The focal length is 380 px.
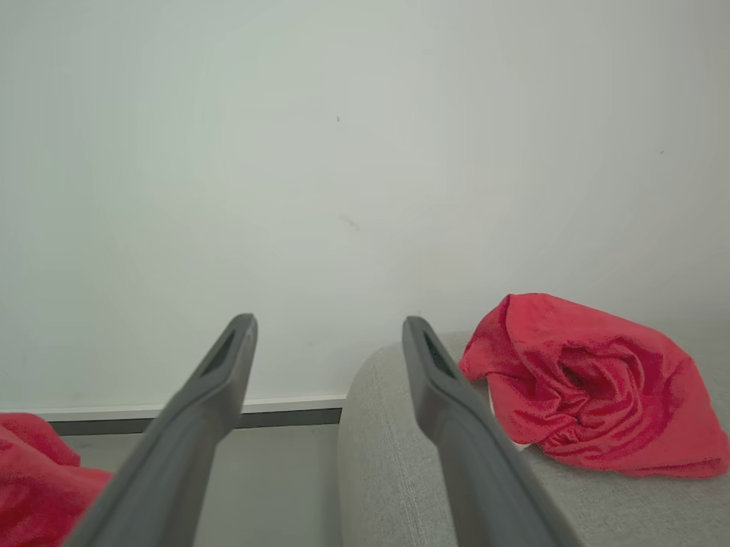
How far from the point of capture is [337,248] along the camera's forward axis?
0.649 meters

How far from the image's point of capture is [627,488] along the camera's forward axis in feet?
0.785

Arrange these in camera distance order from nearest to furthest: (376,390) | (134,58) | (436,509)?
(436,509)
(376,390)
(134,58)

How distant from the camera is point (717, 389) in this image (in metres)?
0.320

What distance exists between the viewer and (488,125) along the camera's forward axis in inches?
24.07

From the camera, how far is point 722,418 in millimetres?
288

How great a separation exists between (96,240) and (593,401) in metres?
0.708

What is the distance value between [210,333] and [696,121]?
2.976 feet

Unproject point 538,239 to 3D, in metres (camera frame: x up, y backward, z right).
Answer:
(0.059, -0.690, 0.308)

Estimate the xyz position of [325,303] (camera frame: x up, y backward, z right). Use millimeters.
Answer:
(-56, -680, -76)

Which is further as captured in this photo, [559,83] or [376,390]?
[559,83]

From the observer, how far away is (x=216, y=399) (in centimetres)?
7.7

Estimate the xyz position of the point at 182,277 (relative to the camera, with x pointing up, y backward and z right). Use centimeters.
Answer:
(-0.7, -62.7, -32.3)

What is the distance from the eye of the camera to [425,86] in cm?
58.0

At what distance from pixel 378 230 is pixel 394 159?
0.117 m

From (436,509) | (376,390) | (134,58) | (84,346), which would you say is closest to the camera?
(436,509)

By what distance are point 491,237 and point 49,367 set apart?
0.871 m

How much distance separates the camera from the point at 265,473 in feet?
2.133

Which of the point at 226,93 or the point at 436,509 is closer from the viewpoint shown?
the point at 436,509

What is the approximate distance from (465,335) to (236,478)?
0.505 meters

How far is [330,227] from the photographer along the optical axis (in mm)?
634

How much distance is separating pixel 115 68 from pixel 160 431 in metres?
0.639

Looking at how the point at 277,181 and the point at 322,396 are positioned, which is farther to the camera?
the point at 322,396
